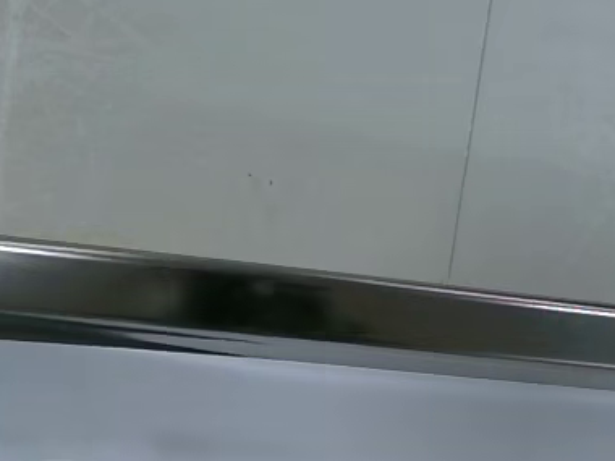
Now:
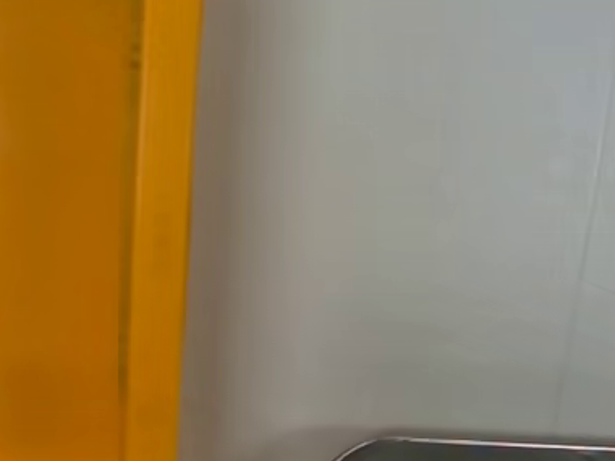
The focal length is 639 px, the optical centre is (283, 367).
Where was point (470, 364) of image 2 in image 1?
[230, 116]
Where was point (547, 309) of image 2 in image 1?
out of view
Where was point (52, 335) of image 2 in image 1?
out of view
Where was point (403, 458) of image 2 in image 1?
out of view
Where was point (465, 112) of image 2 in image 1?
out of view
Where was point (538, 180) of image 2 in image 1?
out of view
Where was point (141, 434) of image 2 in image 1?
out of view
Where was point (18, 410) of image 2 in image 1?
out of view
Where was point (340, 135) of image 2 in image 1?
out of view
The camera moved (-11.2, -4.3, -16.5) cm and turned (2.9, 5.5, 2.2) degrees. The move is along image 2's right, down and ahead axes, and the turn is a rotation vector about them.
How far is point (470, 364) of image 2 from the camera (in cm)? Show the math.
Match in image 1: (230, 116)
Lens distortion: small
Without the rotation = (230, 116) rotated by (-2.9, -5.5, -2.2) degrees = (160, 153)
Parallax in x = 160 - 470 = -310 px
Pixels from centre = 160 - 283 = -123 px
Depth = (focal length * move right - pixels from centre * move ahead) / parallax = (639 * (-11.2) - (-123) * (-16.5)) / (-310) = (-7156.8 - 2029.5) / (-310) = -9186.3 / (-310) = 29.6 cm
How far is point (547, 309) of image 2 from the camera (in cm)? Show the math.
Match in image 1: out of view, so can't triangulate
Depth by eye ~ 29.7 cm
